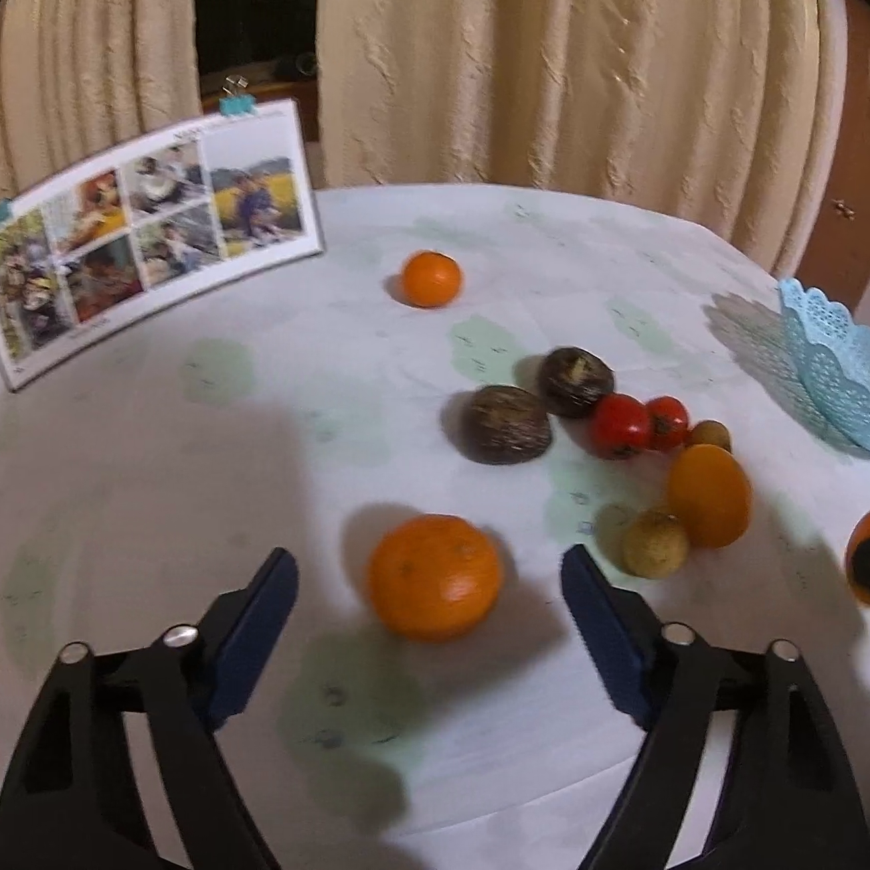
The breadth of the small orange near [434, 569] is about 4 centimeters.
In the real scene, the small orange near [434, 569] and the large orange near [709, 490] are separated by 11 centimeters, point to point.
